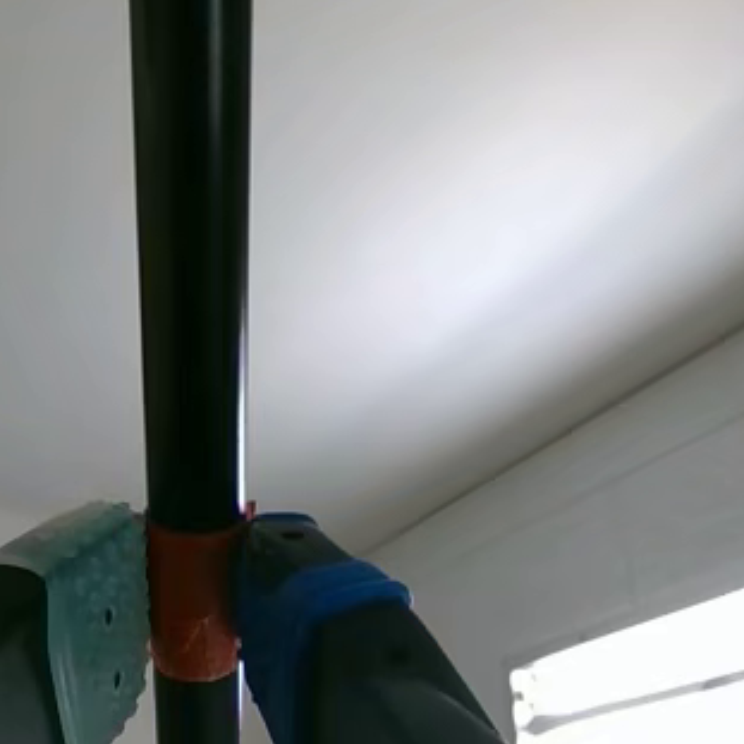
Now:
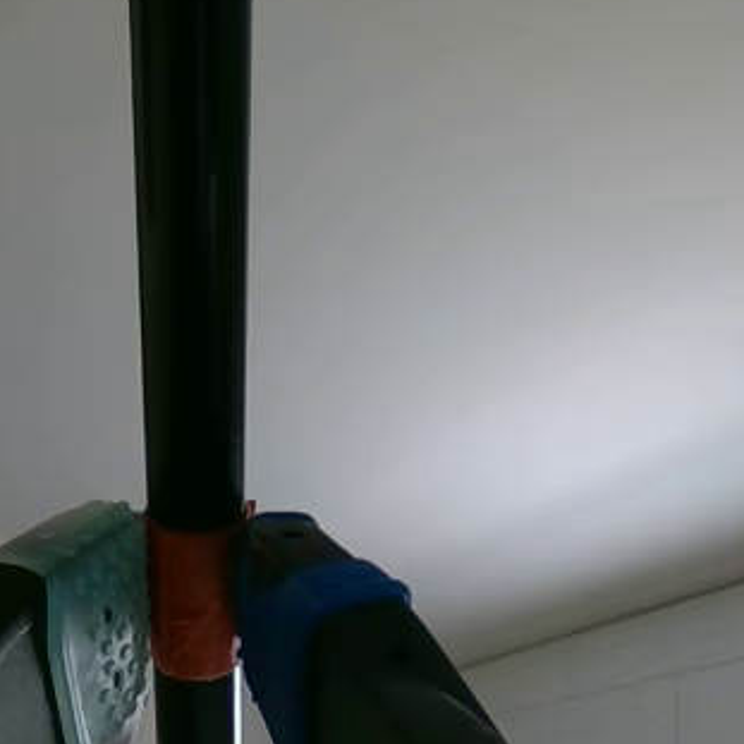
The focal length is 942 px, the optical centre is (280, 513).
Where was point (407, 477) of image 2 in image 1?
[310, 335]
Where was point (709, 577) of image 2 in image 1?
[630, 377]
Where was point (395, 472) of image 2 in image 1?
[297, 333]
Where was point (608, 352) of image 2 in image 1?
[479, 155]
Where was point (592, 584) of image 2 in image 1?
[518, 410]
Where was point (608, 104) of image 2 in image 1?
out of view
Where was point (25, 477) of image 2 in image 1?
out of view
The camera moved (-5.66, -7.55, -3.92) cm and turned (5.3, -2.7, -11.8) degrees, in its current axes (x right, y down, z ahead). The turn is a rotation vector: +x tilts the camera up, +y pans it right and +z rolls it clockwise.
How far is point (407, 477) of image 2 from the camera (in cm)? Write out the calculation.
Same point in image 1: (310, 335)
Lens distortion: small
With the camera's turn undone = (310, 335) rotated by (-5.3, 2.7, 11.8) degrees = (380, 437)
Disparity in y = 437 - 477 = -40 px
Pixels from centre = 437 - 513 = -76 px
Depth = (focal length * move down - pixels from centre * move ahead) / disparity = (942 * (-7.55) - (-76) * (-3.92)) / (-40) = (-7112.1 - 297.92) / (-40) = -7410.02 / (-40) = 185.3 cm
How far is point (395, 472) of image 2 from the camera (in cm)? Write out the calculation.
Same point in image 1: (297, 333)
Lens distortion: small
With the camera's turn undone = (297, 333) rotated by (-5.3, 2.7, 11.8) degrees = (368, 433)
Disparity in y = 433 - 472 = -39 px
Pixels from centre = 433 - 513 = -80 px
Depth = (focal length * move down - pixels from centre * move ahead) / disparity = (942 * (-7.55) - (-80) * (-3.92)) / (-39) = (-7112.1 - 313.6) / (-39) = -7425.7 / (-39) = 190.4 cm
